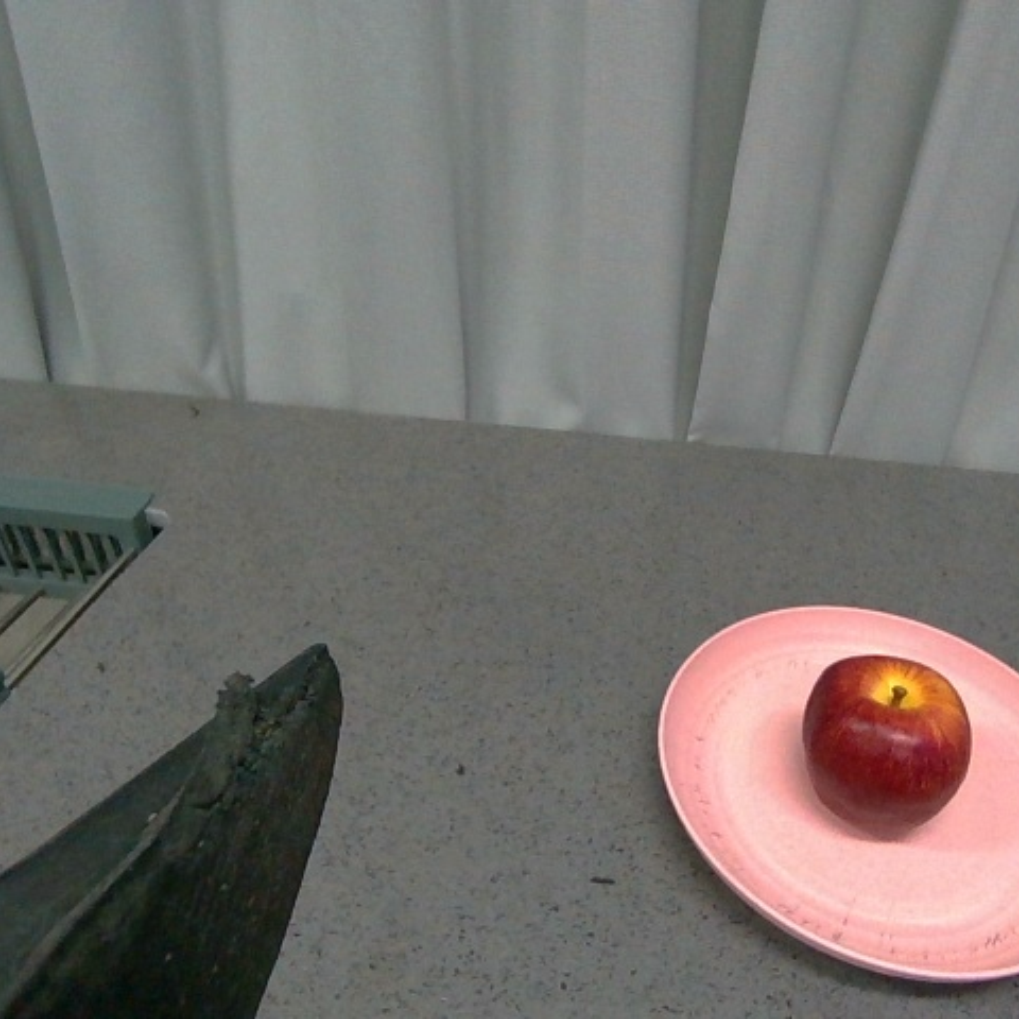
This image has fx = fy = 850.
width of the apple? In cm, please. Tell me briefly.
The apple: about 7.5 cm.
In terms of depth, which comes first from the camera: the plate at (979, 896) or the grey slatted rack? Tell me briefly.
The plate.
